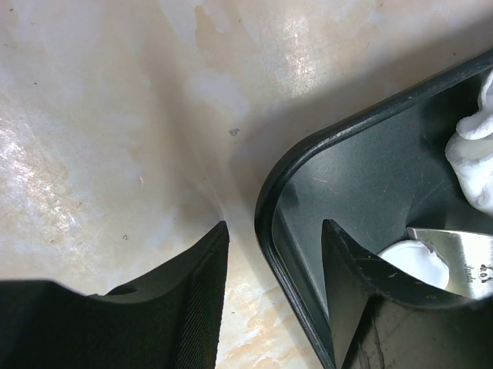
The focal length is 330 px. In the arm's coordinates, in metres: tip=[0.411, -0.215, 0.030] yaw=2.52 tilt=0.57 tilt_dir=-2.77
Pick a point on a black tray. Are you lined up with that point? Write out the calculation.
Black tray: at (366, 176)
Spot straight below the gripper: (274, 223)
Gap right in the picture ≈ 0.051 m
Gap up in the picture ≈ 0.014 m
Picture right, in the arm's axes = (cos(yaw), sin(yaw)) = (cos(2.52), sin(2.52)) = (-0.813, 0.582)
Picture up, in the arm's axes = (-sin(yaw), cos(yaw)) = (-0.582, -0.813)
Move = gap right × picture right + gap up × picture up = 0.051 × (-0.813, 0.582) + 0.014 × (-0.582, -0.813) = (-0.050, 0.018) m
Target = tip + move = (0.411, -0.215) + (-0.050, 0.018) = (0.361, -0.197) m
Distance to move = √((-0.050)² + 0.018²) = 0.053 m
Lined up (within 0.02 m)? 0.053 ≥ 0.02, so no
